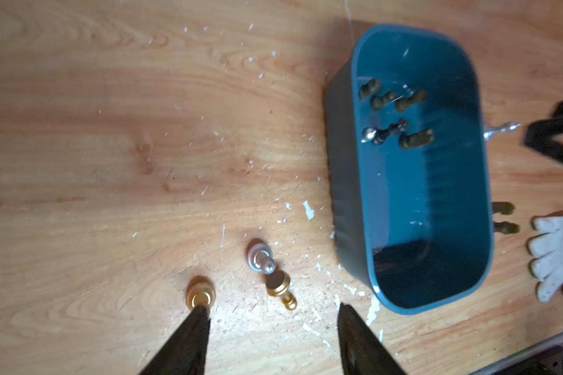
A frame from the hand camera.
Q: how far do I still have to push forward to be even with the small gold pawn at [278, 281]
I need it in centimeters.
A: Around 8.5 centimeters
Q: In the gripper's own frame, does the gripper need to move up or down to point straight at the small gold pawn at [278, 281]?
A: Down
